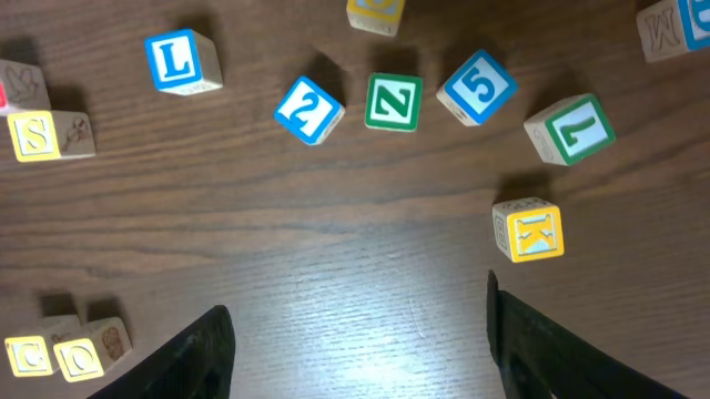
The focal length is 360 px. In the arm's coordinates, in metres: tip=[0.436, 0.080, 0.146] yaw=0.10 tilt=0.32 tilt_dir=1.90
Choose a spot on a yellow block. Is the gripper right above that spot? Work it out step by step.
Yellow block: at (30, 125)
Spot straight below the gripper: (369, 223)
Offset right in the picture ≈ -0.211 m
Offset up in the picture ≈ 0.064 m
Picture right, in the arm's axes = (cos(yaw), sin(yaw)) = (cos(0.10), sin(0.10)) = (0.995, 0.100)
Picture up, in the arm's axes = (-sin(yaw), cos(yaw)) = (-0.100, 0.995)
Move = offset right × picture right + offset up × picture up = -0.211 × (0.995, 0.100) + 0.064 × (-0.100, 0.995) = (-0.216, 0.043) m
Target = tip + move = (0.436, 0.080) + (-0.216, 0.043) = (0.220, 0.123) m
Distance to move = √((-0.216)² + 0.043²) = 0.220 m
Lined up (within 0.02 m)? 0.220 ≥ 0.02, so no
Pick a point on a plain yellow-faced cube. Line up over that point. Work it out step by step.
Plain yellow-faced cube: at (97, 345)
Spot straight below the gripper: (369, 223)
Offset right in the picture ≈ -0.187 m
Offset up in the picture ≈ -0.086 m
Picture right, in the arm's axes = (cos(yaw), sin(yaw)) = (cos(0.10), sin(0.10)) = (0.995, 0.100)
Picture up, in the arm's axes = (-sin(yaw), cos(yaw)) = (-0.100, 0.995)
Move = offset right × picture right + offset up × picture up = -0.187 × (0.995, 0.100) + (-0.086) × (-0.100, 0.995) = (-0.177, -0.104) m
Target = tip + move = (0.436, 0.080) + (-0.177, -0.104) = (0.259, -0.024) m
Distance to move = √((-0.177)² + (-0.104)²) = 0.205 m
Lined up before the move (within 0.02 m)? 0.205 ≥ 0.02, so no
